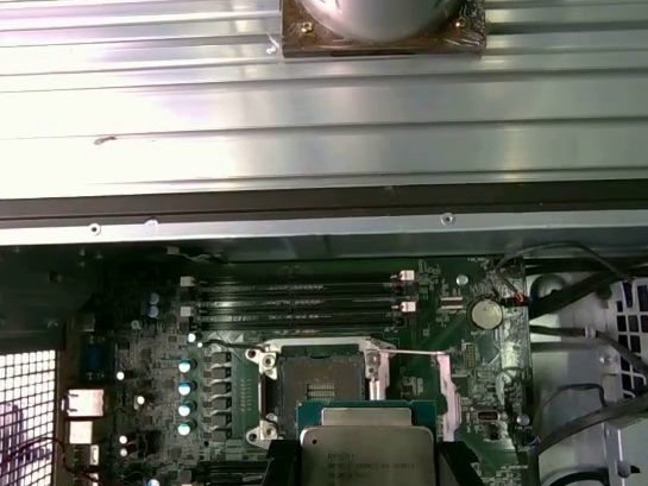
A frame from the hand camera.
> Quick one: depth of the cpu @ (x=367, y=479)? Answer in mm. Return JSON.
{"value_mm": 138}
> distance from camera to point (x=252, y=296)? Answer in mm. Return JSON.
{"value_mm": 328}
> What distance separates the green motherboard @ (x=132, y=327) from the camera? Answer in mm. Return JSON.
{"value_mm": 328}
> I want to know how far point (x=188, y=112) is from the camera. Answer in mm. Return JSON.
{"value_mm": 376}
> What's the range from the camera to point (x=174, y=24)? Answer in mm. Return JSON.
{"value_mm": 390}
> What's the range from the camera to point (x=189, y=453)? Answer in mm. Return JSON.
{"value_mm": 314}
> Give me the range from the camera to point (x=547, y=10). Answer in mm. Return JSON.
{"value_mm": 372}
